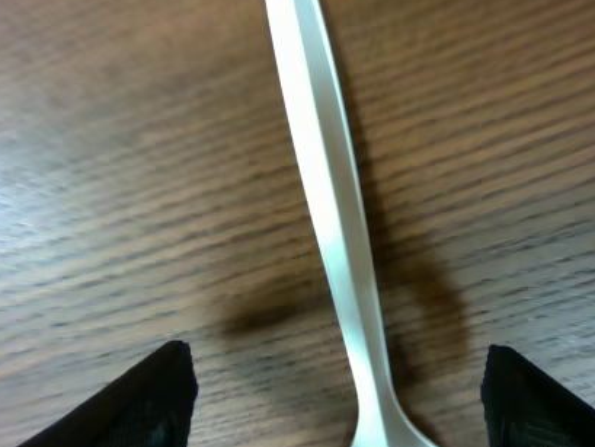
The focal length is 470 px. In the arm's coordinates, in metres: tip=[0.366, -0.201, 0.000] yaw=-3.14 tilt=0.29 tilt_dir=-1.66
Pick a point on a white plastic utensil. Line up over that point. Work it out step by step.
White plastic utensil: at (389, 436)
Where the gripper would land: (335, 341)
Error right in the image: about 0.012 m
Error up in the image: about -0.022 m
Image right, in the arm's axes = (cos(yaw), sin(yaw)) = (cos(-3.14), sin(-3.14)) = (-1.000, -0.002)
Image up, in the arm's axes = (-sin(yaw), cos(yaw)) = (0.002, -1.000)
Move = error right * image right + error up * image up = 0.012 * (-1.000, -0.002) + (-0.022) * (0.002, -1.000) = (-0.012, 0.022) m
New position = tip + move = (0.366, -0.201) + (-0.012, 0.022) = (0.354, -0.179) m
Length of the move = sqrt((-0.012)^2 + 0.022^2) = 0.025 m
Lined up before moving (within 0.02 m)? 0.025 >= 0.02, so no
